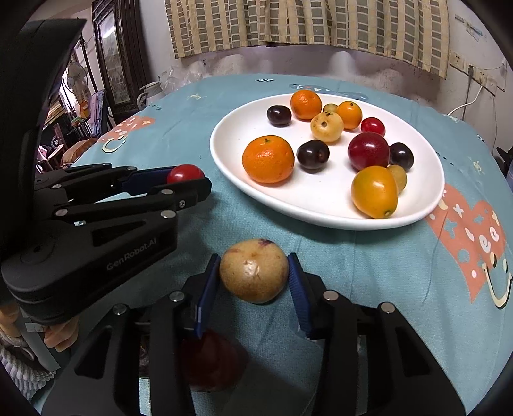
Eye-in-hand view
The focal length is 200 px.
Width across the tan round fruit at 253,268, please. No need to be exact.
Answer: about 38 mm
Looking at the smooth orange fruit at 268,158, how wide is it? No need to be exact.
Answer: about 43 mm
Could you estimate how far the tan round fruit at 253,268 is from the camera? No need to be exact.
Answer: about 101 mm
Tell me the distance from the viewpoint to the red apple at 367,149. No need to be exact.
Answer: about 148 mm
